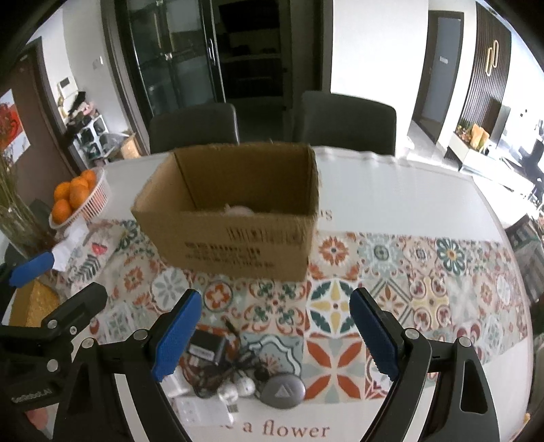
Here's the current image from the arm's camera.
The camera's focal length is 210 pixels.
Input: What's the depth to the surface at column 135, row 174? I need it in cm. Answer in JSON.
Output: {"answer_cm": 55.0}
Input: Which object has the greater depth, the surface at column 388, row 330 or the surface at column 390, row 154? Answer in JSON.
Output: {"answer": "surface at column 390, row 154"}
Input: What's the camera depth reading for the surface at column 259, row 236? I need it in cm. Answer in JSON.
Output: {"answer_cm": 23.4}
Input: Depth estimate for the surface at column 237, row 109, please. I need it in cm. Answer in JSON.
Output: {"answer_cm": 259.1}
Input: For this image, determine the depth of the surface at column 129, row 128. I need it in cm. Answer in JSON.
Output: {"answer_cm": 130.8}
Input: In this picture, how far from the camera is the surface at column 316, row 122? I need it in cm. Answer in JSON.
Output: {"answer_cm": 65.5}
